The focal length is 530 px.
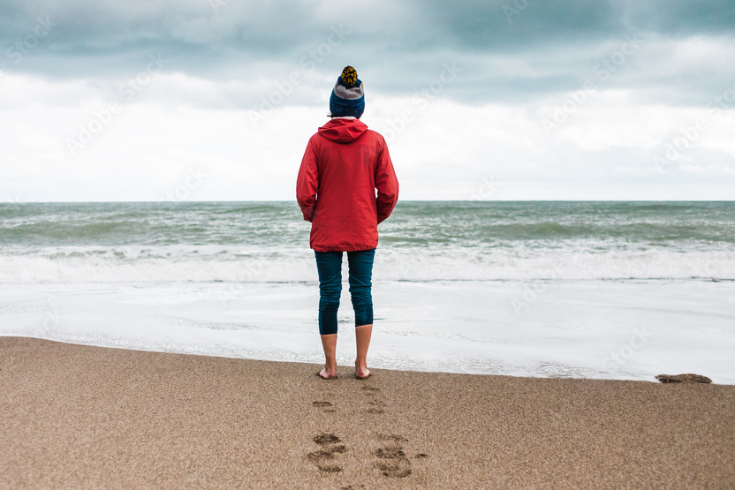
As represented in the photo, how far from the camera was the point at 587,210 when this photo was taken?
2904 centimetres

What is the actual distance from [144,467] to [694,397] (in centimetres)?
260

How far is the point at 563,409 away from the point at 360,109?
1.92 meters

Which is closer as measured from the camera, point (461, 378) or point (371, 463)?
point (371, 463)

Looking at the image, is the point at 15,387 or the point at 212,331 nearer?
the point at 15,387

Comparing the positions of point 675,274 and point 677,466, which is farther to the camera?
point 675,274

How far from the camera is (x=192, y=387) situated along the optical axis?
2.81 meters

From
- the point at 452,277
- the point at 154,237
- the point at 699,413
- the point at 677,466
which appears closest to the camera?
the point at 677,466

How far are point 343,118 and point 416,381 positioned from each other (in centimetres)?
156

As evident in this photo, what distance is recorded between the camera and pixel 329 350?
10.3ft

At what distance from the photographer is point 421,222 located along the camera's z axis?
19309mm

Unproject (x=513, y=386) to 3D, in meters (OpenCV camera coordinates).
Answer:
(0.80, 0.77, 2.94)

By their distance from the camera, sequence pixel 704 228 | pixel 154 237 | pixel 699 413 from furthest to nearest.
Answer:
pixel 704 228 → pixel 154 237 → pixel 699 413

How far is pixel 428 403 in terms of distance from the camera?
2637mm

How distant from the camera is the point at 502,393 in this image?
2.81m

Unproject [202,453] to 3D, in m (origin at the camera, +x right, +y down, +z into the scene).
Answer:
(-0.63, 0.80, 2.01)

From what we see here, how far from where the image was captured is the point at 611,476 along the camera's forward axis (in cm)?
189

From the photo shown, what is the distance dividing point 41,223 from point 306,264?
11.6 metres

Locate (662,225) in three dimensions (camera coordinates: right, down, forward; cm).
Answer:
(957, -63, 1767)

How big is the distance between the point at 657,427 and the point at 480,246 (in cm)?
995

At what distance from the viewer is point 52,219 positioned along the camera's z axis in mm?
18203

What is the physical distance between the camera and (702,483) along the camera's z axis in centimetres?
184

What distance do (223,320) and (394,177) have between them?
2.36 metres
